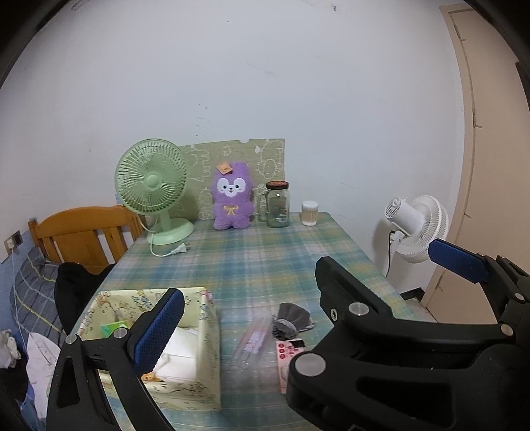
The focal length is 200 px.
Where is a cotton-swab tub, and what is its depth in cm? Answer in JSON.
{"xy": [309, 213], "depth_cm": 65.6}
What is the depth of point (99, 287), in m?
0.38
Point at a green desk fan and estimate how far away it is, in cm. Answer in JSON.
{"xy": [152, 185], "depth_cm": 46.6}
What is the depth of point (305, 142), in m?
0.67
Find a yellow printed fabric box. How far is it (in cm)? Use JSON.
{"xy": [207, 347], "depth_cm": 19.2}
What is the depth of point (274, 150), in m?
0.67
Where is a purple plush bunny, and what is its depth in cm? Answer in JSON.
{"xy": [232, 199], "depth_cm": 63.0}
